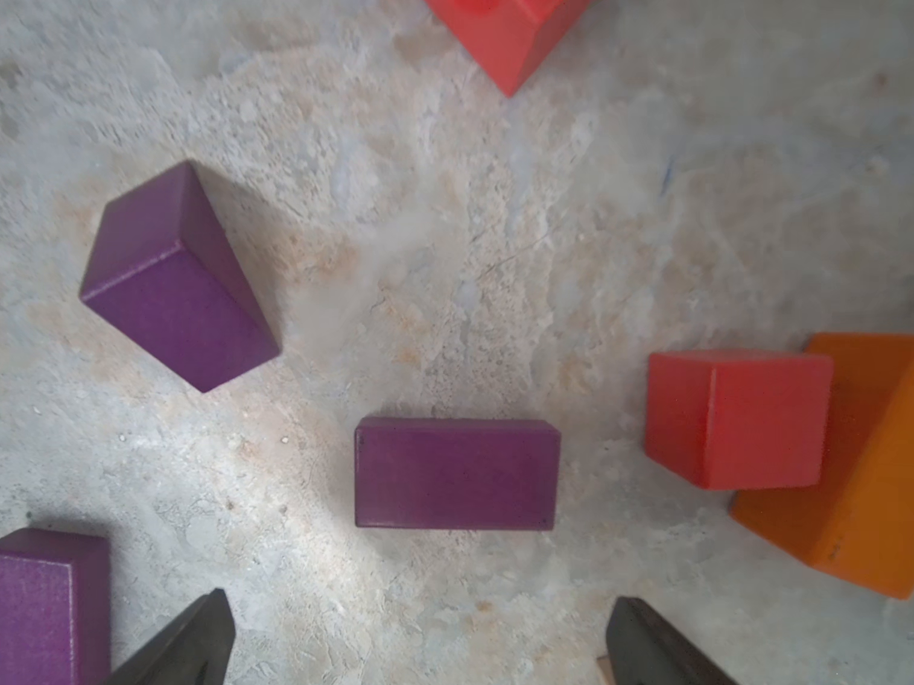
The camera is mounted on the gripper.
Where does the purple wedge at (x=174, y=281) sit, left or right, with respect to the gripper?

Left.

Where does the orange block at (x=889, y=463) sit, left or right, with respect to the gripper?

Right.

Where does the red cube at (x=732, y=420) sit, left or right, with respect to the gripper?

Right.

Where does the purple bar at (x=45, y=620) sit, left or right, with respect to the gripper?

Left.

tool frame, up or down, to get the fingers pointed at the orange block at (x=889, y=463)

Up.

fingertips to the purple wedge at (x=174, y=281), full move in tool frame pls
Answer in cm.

Left by 6.1 centimetres; up by 6.3 centimetres; forward by 3.6 centimetres.

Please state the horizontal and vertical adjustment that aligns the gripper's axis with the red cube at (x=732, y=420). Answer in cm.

Right by 7.7 centimetres; up by 3.4 centimetres.

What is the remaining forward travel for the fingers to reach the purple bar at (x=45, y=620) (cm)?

1.7 centimetres.

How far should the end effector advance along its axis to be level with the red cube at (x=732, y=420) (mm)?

24 millimetres.

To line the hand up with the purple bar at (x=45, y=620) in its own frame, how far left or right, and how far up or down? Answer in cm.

Left by 11.6 centimetres; down by 3.0 centimetres.

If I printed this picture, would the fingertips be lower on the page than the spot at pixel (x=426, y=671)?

No.

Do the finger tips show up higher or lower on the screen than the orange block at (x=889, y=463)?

Lower.

